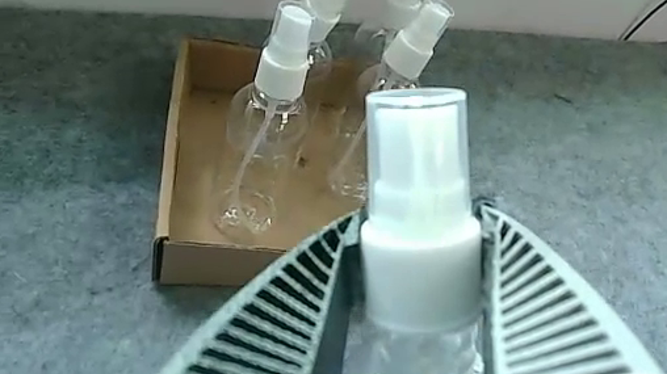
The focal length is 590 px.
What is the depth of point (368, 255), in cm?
12.1
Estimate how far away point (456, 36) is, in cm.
57.1
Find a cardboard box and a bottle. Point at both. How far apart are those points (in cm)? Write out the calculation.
Cardboard box: pixel (192, 253), depth ~ 29.1 cm
Bottle: pixel (268, 112), depth ~ 29.2 cm
Difference across the image ~ 7.9 cm
Depth difference = 29.2 - 29.1 = 0.1 cm
Total distance = sqrt(difference across the image**2 + depth difference**2) = sqrt(7.9**2 + 0.1**2) = 7.9 cm
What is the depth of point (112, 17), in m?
0.435
